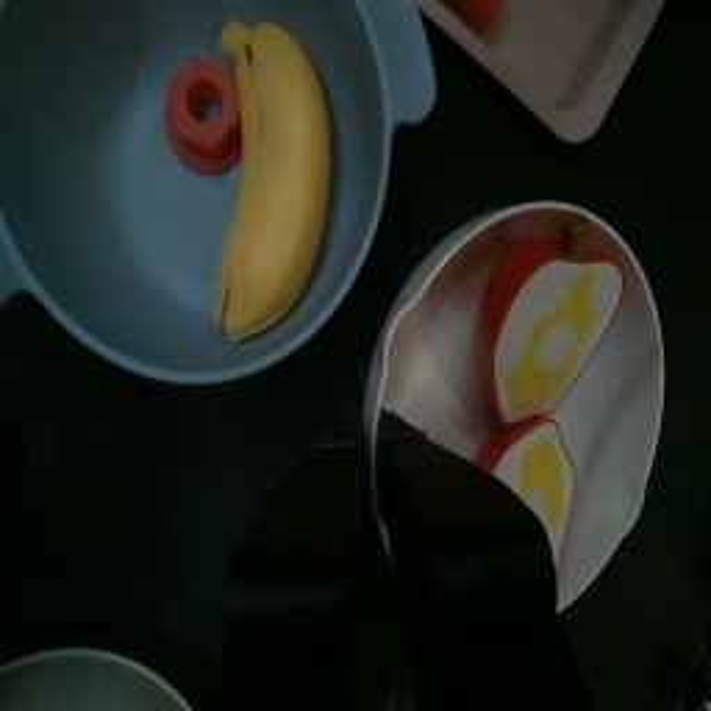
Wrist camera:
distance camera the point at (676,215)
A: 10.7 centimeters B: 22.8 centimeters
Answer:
B: 22.8 centimeters
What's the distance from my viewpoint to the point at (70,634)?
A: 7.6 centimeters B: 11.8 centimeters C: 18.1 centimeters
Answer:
C: 18.1 centimeters
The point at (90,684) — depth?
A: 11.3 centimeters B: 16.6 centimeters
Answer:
B: 16.6 centimeters
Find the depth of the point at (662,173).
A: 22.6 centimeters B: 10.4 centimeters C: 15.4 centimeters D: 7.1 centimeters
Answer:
A: 22.6 centimeters
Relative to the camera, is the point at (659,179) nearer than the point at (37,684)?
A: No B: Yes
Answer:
A: No
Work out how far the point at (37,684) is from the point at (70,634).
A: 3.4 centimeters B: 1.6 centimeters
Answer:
B: 1.6 centimeters
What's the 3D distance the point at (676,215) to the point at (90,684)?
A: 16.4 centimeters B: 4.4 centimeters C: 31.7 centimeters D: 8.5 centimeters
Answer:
C: 31.7 centimeters
